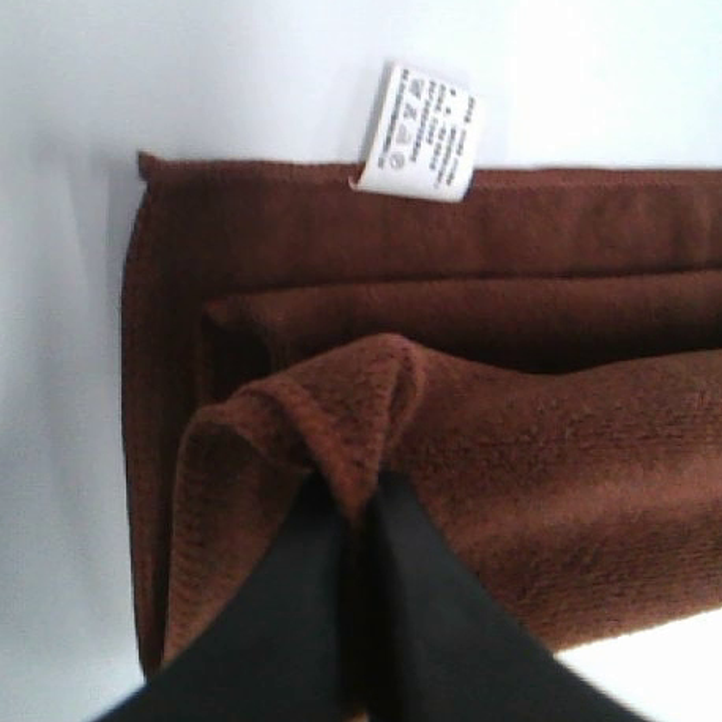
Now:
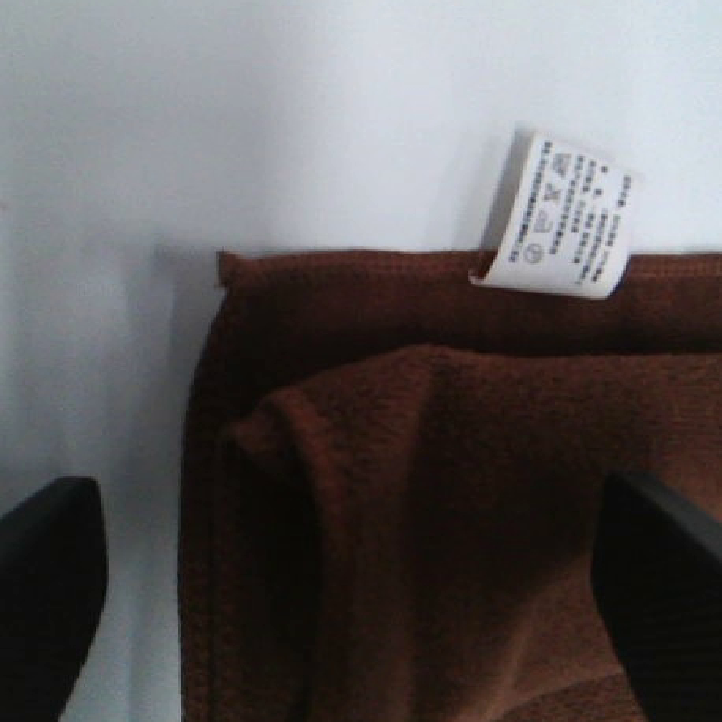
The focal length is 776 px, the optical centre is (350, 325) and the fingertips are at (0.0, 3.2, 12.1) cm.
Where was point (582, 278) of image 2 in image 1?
[438, 182]
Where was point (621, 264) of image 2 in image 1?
[469, 169]
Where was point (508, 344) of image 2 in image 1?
[388, 243]
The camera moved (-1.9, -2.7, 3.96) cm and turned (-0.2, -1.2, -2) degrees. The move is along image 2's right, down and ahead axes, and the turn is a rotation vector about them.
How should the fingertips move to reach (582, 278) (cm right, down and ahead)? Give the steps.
Match in image 1: (438, 182)
Lens distortion: small
Corrected for the turn = (438, 182) rotated by (0.2, 1.2, 2) degrees = (460, 182)
Disparity in x = 460 − 582 = -122 px
Pixels from centre = 460 − 350 = 110 px
Depth = (focal length × move right − pixels from centre × move ahead) / disparity = (776 × (-1.9) − 110 × 3.96) / (-122) = (-1474.4 − 435.6) / (-122) = -1910 / (-122) = 15.7 cm
Right of the camera = (x − centre x) × depth / focal length = (582 − 350) × 15.7 / 776 = 4.7 cm
Down from the camera = (y − centre y) × depth / focal length = (278 − 325) × 15.7 / 776 = -1.0 cm
Offset = (right, down, depth) − fingertips = (4.7, -1.0, 15.7) − (0.0, 3.2, 12.1) = (4.7, -4.2, 3.6) cm
Would the fingertips close on that exact spot? no
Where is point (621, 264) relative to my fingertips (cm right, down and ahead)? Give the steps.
Match in image 1: (469, 169)
Lens distortion: small
Corrected for the turn = (469, 169) rotated by (0.2, 1.2, 2) degrees = (491, 170)
Disparity in x = 491 − 621 = -130 px
Pixels from centre = 491 − 350 = 141 px
Depth = (focal length × move right − pixels from centre × move ahead) / disparity = (776 × (-1.9) − 141 × 3.96) / (-130) = (-1474.4 − 558.36) / (-130) = -2032.76 / (-130) = 15.6 cm
Right of the camera = (x − centre x) × depth / focal length = (621 − 350) × 15.6 / 776 = 5.4 cm
Down from the camera = (y − centre y) × depth / focal length = (264 − 325) × 15.6 / 776 = -1.2 cm
Offset = (right, down, depth) − fingertips = (5.4, -1.2, 15.6) − (0.0, 3.2, 12.1) = (5.4, -4.4, 3.5) cm
Would the fingertips close on that exact spot? no
